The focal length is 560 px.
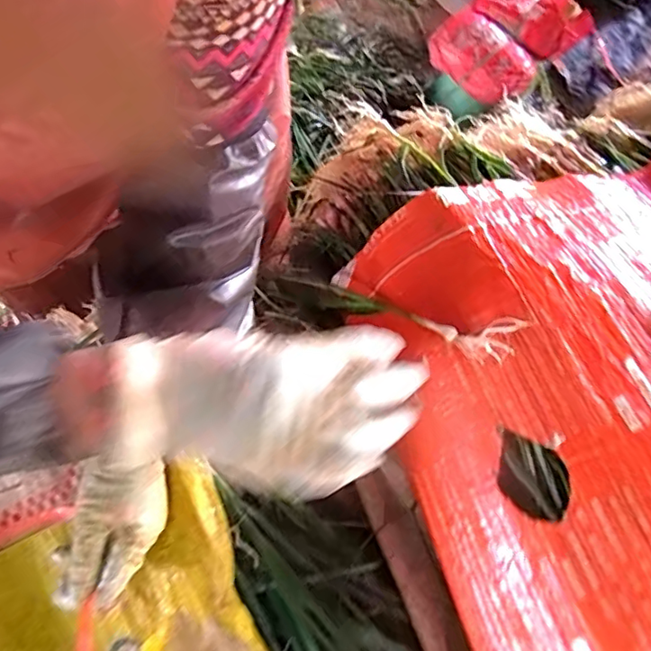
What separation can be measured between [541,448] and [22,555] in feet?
1.414

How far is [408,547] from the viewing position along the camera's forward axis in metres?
0.538

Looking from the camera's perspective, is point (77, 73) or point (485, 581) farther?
point (485, 581)

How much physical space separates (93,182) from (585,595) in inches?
17.07

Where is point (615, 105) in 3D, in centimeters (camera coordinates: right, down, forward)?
(48.6, -37.0, 91.1)

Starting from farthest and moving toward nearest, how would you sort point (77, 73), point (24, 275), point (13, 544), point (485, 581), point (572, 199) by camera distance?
point (572, 199)
point (13, 544)
point (485, 581)
point (24, 275)
point (77, 73)

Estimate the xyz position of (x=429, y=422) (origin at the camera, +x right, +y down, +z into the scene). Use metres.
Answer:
(0.089, 0.081, 0.490)

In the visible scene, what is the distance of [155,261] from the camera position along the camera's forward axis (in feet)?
1.199

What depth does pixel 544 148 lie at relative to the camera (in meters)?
0.647

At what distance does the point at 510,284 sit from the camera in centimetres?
47.7

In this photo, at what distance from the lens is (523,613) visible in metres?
0.421

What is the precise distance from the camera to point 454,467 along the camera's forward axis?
1.540 ft

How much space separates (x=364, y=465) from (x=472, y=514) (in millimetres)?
171

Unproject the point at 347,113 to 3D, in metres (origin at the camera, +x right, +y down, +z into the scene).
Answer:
(0.051, -0.501, 1.279)

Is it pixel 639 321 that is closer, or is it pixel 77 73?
pixel 77 73

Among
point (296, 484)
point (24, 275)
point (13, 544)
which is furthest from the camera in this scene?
point (13, 544)

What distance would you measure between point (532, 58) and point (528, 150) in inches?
34.32

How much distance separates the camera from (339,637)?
0.477 m

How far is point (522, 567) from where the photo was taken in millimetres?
421

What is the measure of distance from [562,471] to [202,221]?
31.3 centimetres

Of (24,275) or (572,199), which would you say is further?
(572,199)

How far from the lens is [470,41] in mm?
1291
